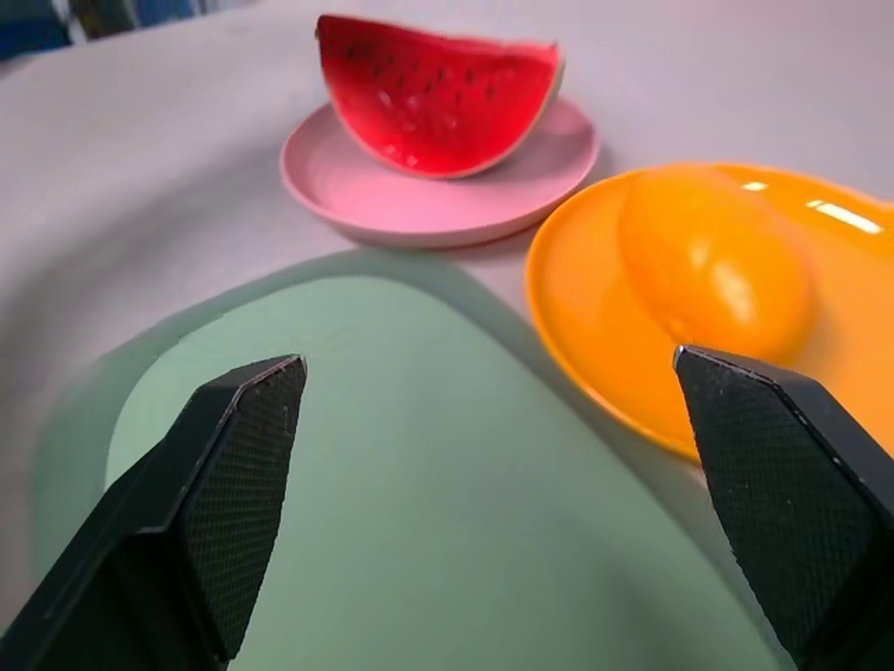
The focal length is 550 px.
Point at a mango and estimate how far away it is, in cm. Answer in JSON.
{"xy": [715, 259], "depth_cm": 20.9}
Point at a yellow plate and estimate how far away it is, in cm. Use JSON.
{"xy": [594, 327], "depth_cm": 24.6}
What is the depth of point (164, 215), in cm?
36.0
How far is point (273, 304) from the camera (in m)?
0.282
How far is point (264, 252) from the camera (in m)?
0.318
